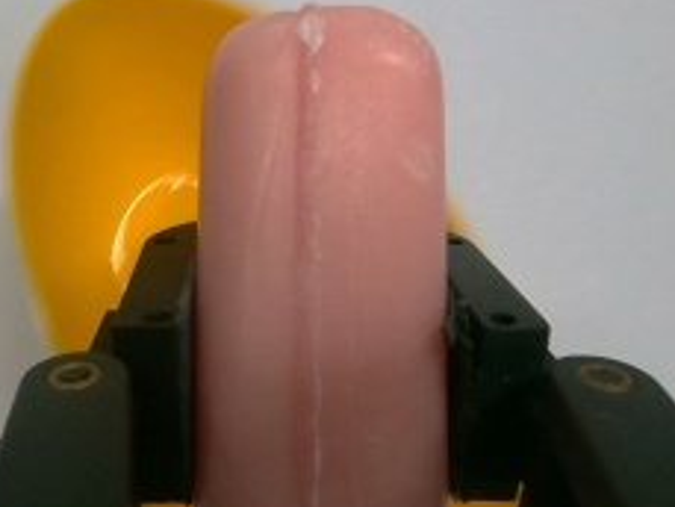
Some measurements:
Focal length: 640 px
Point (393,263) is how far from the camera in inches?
About 2.6in.
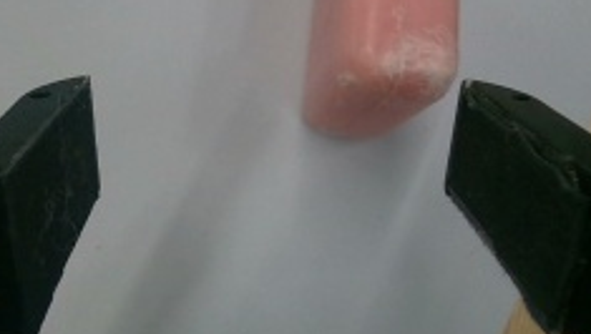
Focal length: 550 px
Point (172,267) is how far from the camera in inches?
About 6.4in.
